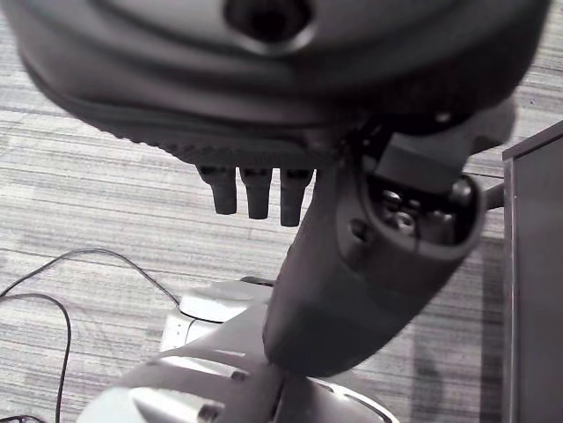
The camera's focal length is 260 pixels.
1. What's the depth of point (125, 337) in this frame (cm)? Tell me briefly.
Close to 62.2 cm.
2. What distance separates point (332, 381) from the camera (cm)? Tell me briefly.
Looks like 12.3 cm.
3. What depth does the camera see point (367, 337) at (cm)? Answer in a sentence.
Point (367, 337) sits about 7.8 cm away.
4. What's the distance to point (333, 360) from the camera position (cm)? Answer in a sentence.
Its depth is about 9.7 cm.
5. Give me the range from the camera to point (26, 324). I need it in cm. Answer in a sentence.
It's roughly 62.6 cm from the lens.
